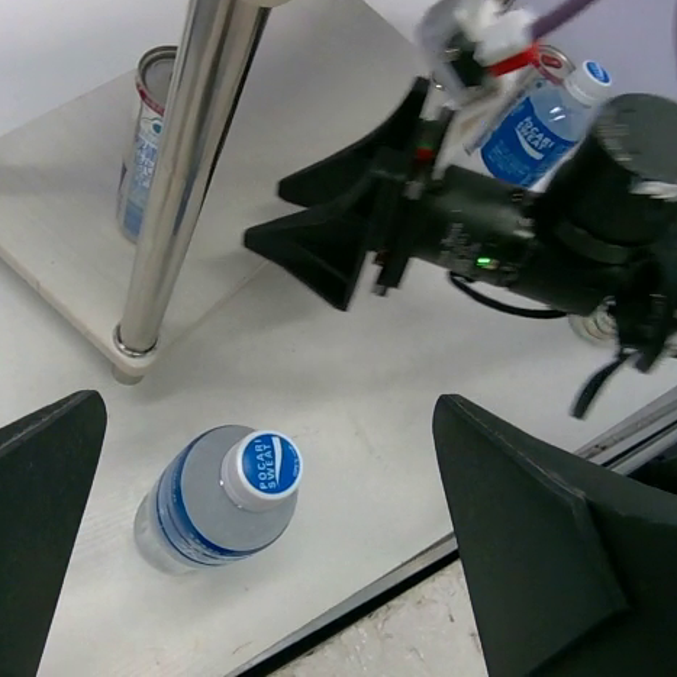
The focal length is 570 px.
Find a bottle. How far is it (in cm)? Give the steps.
Pixel: (219, 503)
Edge pixels: (176, 457), (266, 547)
Apparent size = √((266 − 176)² + (547 − 457)²) = 127 px
Physical size ≈ 5.9 cm
Depth = focal length × physical size / apparent size = 570 × 5.9 / 127 = 26.5 cm
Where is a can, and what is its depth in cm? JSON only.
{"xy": [155, 67], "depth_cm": 30.3}
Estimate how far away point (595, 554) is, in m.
0.072
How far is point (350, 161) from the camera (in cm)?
34.9
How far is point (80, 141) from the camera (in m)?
0.427
